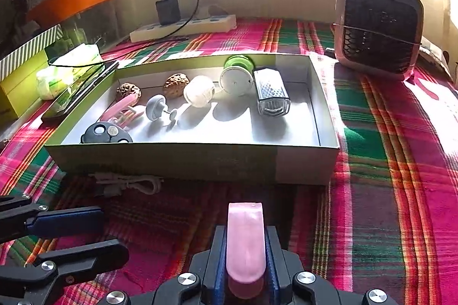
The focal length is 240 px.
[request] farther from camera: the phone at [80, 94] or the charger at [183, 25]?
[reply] the charger
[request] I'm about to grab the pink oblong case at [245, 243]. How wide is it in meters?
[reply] approx. 0.017 m
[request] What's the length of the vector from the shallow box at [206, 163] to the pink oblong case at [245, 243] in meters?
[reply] approx. 0.065 m
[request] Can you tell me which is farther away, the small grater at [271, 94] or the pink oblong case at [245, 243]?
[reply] the small grater
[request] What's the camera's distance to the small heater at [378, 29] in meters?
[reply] approx. 0.211 m
